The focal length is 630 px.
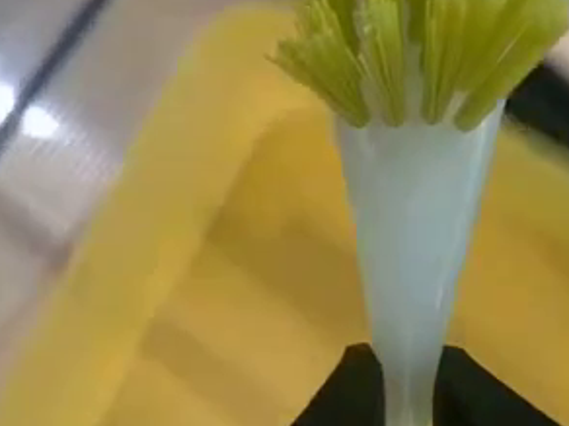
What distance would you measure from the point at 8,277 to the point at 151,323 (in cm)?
5.4

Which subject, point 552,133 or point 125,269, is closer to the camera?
point 552,133

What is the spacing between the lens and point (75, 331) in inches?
8.90

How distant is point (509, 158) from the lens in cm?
20.0

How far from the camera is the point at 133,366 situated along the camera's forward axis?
222 mm

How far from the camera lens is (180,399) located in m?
0.219

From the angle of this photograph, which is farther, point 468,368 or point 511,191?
point 511,191

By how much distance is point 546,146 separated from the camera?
0.643ft

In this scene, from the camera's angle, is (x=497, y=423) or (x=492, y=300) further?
(x=492, y=300)

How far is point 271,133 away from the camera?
220 millimetres

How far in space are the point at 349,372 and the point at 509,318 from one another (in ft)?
0.431

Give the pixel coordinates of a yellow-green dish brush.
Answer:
(404, 283)

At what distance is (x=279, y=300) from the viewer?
216 millimetres

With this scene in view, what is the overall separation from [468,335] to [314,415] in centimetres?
14.3

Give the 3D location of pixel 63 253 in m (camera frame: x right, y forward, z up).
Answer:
(-0.077, 0.229, -0.015)

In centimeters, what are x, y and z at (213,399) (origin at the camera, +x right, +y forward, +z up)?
(-2.4, 21.7, -6.5)

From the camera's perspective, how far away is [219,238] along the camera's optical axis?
0.221 m

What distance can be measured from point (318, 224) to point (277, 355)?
4.7cm
